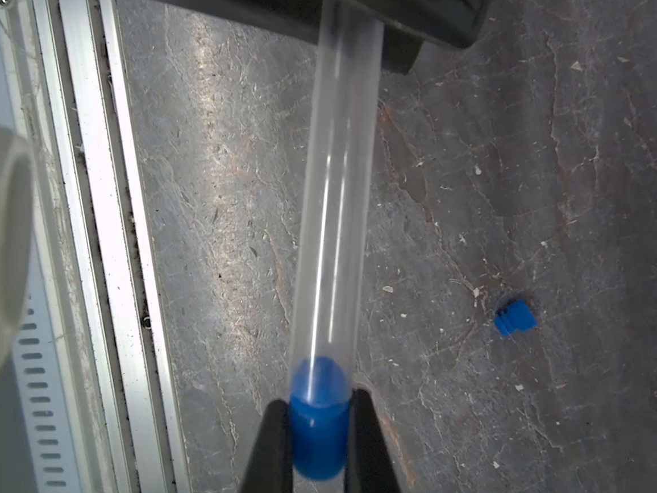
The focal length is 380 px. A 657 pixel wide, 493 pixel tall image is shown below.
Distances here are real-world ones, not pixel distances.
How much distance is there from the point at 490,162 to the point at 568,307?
0.10 m

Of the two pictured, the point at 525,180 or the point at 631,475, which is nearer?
the point at 525,180

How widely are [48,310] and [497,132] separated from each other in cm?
33.3

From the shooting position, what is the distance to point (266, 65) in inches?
9.20

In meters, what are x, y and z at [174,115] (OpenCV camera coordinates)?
(-0.104, -0.082, 0.244)

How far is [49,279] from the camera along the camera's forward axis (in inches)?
10.76

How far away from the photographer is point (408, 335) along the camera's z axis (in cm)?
26.1

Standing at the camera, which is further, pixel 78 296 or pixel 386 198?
pixel 78 296

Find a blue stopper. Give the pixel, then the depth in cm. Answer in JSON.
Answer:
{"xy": [317, 438], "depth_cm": 8.5}

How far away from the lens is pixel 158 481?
29.9 cm

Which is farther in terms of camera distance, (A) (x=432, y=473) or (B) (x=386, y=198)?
(A) (x=432, y=473)

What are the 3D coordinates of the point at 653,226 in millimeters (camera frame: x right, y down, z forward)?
(191, -12, 236)

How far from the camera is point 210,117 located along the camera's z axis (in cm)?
24.3

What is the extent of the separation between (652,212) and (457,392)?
0.15m

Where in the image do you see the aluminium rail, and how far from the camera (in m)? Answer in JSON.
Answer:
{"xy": [100, 236], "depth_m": 0.266}

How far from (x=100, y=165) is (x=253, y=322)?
14.9 cm

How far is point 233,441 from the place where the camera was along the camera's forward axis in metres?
0.29

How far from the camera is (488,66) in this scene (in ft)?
0.74

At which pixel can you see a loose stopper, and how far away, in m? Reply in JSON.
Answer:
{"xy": [514, 319], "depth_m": 0.243}

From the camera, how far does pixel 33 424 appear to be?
30.0cm
